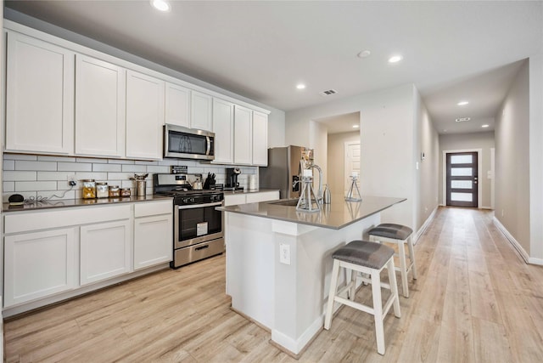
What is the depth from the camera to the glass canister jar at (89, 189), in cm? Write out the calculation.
Edge pixels: (88, 179), (88, 199)
Physical size across the line of sight: about 22.4 cm
Size in the image = 199 - 179 = 20 px
Focal length: about 240 px
Distance from the camera = focal length * physical size / size in the image = 240 * 22.4 / 20 = 268.8 cm
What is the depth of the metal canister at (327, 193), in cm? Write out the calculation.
Edge pixels: (327, 184), (327, 204)
Physical size across the line of sight: about 18.8 cm
Size in the image = 204 - 184 = 20 px
Distance from the camera = focal length * physical size / size in the image = 240 * 18.8 / 20 = 225.6 cm
